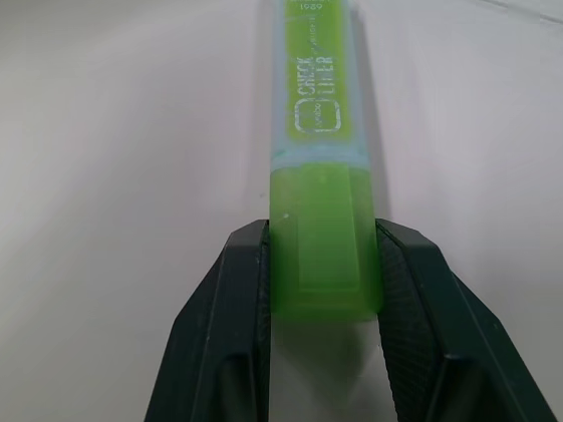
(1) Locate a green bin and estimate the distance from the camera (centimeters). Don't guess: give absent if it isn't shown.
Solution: absent
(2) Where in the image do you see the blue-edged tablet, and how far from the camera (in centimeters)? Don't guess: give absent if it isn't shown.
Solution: absent
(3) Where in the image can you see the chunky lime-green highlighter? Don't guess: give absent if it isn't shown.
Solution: (318,160)
